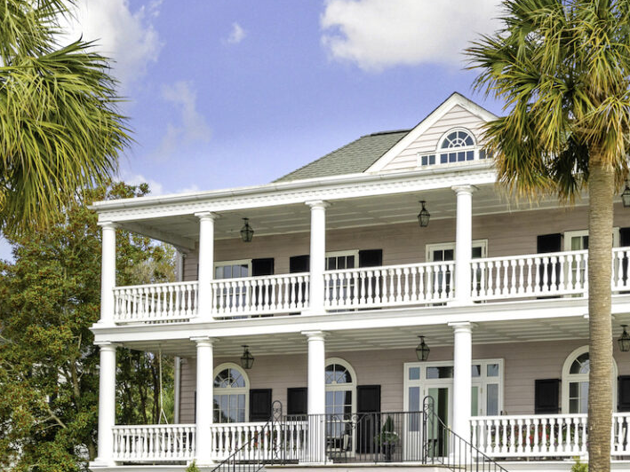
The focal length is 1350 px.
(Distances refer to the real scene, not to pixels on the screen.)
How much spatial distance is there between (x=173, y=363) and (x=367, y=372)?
51.1ft

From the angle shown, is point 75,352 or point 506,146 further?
point 75,352

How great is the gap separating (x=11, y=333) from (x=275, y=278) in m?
8.22

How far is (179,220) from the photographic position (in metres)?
31.8

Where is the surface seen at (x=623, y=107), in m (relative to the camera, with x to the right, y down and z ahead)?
(3.87, -1.62, 16.69)

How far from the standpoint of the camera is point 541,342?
28.8 meters

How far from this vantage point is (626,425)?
2449 cm

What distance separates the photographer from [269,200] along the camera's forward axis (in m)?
29.2

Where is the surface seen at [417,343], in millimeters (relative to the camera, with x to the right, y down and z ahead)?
(2274, 2405, 29934)

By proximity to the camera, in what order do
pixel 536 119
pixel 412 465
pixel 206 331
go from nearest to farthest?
pixel 536 119 → pixel 412 465 → pixel 206 331

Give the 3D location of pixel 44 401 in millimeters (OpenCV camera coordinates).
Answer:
(-6517, 4025, 33468)

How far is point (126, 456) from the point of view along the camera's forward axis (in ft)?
98.3

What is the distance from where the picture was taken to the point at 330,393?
1239 inches

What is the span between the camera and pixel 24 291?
3370 cm

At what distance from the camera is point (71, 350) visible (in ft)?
110

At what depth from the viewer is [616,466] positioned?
79.2ft

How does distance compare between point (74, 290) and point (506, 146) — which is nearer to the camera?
point (506, 146)

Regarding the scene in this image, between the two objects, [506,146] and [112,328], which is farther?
[112,328]

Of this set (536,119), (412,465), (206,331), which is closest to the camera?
(536,119)

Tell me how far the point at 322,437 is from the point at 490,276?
508cm

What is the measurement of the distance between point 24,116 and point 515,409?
1775 centimetres

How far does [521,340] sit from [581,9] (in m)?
12.7

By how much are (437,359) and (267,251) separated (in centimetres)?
549
